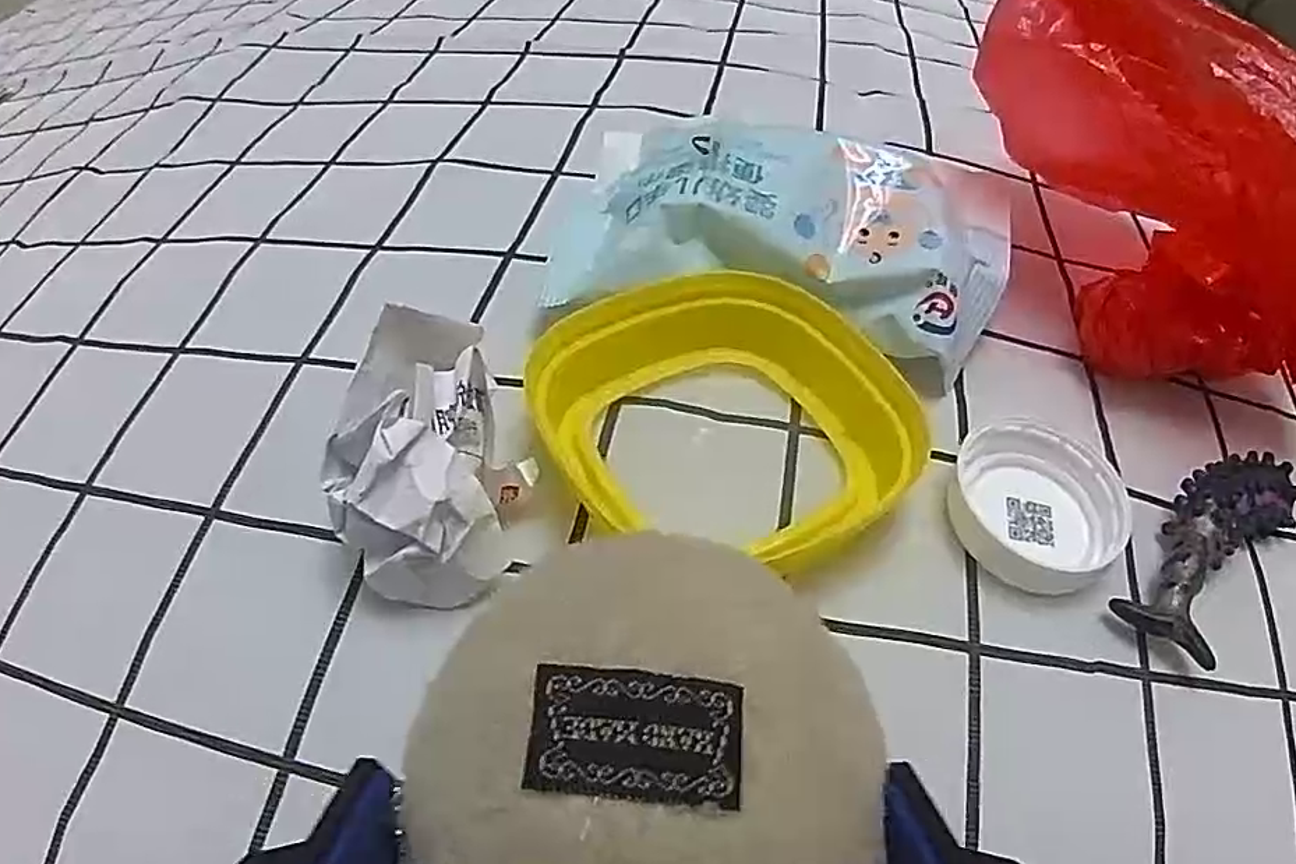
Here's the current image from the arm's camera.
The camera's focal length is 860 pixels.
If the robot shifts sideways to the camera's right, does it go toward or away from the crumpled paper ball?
away from

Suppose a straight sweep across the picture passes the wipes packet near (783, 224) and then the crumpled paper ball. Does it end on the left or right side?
left

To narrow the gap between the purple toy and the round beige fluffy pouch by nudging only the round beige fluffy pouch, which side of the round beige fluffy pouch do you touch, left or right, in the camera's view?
left

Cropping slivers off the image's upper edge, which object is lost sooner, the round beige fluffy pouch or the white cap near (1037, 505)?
the white cap

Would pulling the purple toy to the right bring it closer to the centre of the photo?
no

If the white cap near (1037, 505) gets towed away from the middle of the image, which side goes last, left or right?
left

